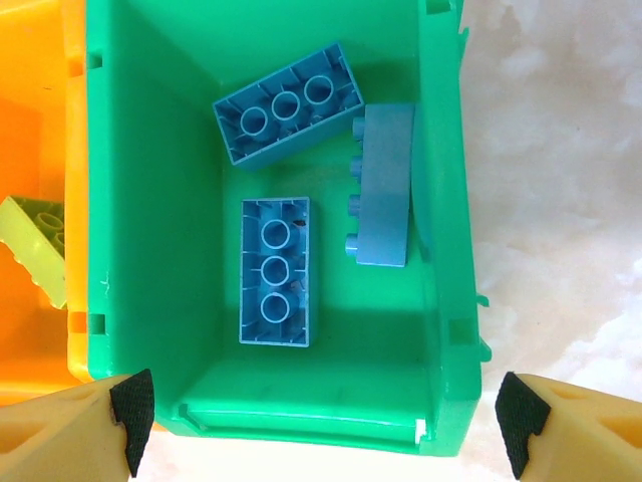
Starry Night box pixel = no Starry Night box in view
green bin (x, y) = (139, 202)
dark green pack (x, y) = dark green pack not visible
